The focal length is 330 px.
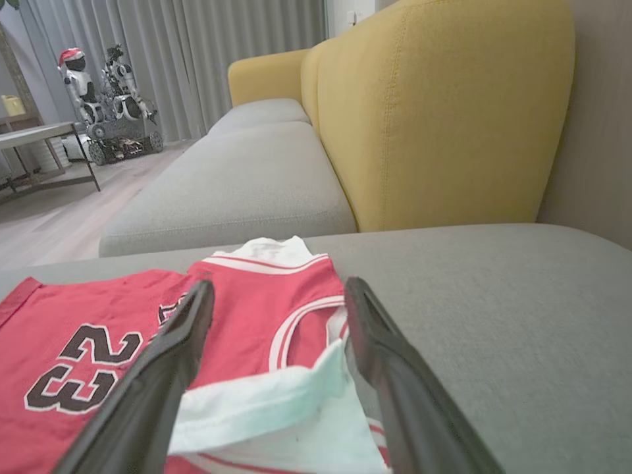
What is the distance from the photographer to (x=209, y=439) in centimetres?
16.9

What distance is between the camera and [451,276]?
1.170ft

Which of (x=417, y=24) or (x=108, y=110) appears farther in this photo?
(x=108, y=110)

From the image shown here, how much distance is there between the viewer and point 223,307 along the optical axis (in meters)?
0.306

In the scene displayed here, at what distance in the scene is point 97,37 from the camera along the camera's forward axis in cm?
311.0

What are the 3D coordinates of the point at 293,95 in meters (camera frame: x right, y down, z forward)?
(-0.190, -1.127, 2.685)

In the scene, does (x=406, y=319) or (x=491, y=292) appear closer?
(x=406, y=319)

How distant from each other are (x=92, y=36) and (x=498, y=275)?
4.209 meters

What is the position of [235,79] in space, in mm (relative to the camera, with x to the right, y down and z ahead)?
(-667, -1289, 2701)

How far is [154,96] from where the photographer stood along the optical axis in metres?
3.397

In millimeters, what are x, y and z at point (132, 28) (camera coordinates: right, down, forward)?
(-1811, -2074, 3121)

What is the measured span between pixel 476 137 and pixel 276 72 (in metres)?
2.443

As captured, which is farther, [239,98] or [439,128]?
[239,98]

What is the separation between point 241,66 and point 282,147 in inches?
80.28

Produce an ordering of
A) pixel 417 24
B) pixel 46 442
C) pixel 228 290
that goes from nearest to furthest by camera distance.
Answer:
pixel 46 442, pixel 228 290, pixel 417 24

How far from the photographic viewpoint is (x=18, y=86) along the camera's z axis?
2.599 m

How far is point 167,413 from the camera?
0.064 metres

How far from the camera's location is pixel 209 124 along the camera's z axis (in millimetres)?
3579

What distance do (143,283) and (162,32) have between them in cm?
374.3

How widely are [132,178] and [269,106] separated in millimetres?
1163

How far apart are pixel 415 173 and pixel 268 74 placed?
2.451 metres

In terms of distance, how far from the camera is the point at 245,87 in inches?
106.91

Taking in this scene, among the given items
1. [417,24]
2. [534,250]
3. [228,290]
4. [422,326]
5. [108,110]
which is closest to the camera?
[422,326]
